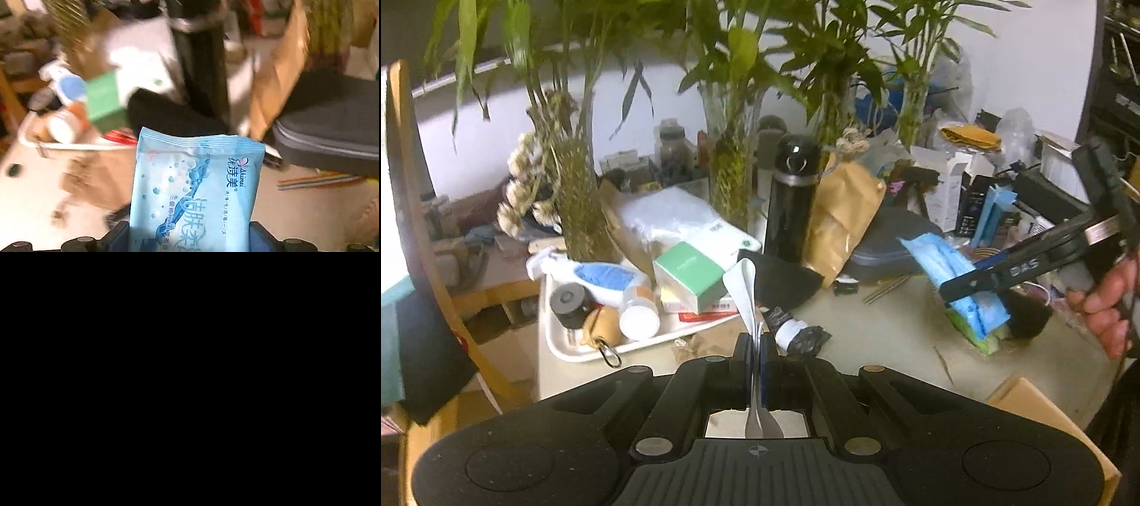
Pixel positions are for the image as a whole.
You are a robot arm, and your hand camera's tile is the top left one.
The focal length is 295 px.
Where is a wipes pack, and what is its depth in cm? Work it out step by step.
Position in the image: (194, 218)
Opposite edges: (129, 221), (248, 230)
Apparent size = sqrt((248 - 129)^2 + (230 - 221)^2) = 119 px
True size: about 5.2 cm
Distance from the camera = focal length * true size / apparent size = 295 * 5.2 / 119 = 12.9 cm
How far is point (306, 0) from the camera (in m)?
0.282
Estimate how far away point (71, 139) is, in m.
0.460
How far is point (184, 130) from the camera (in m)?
0.378
